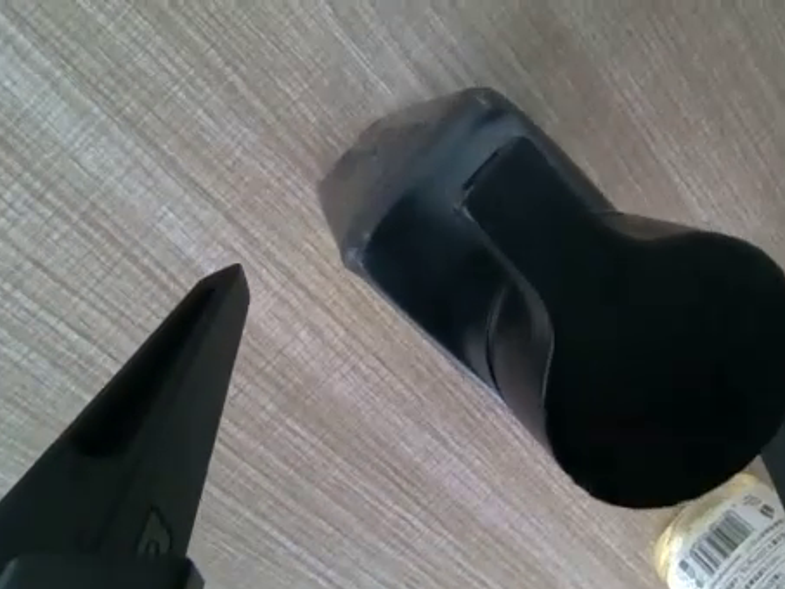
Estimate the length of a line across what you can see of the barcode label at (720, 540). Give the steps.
True span ≈ 2.9 cm
Opposite edges: (689, 575), (740, 519)
Span in the image = sqrt((740 - 689)^2 + (575 - 519)^2) = 76 px
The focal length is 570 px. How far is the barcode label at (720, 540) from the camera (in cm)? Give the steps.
Depth = focal length * true span / span in the image = 570 * 2.9 / 76 = 21.8 cm
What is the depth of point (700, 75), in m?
0.194
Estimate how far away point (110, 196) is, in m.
0.162
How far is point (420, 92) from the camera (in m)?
0.174
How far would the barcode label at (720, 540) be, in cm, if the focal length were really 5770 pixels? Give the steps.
Depth = focal length * true span / span in the image = 5770 * 2.9 / 76 = 220.2 cm
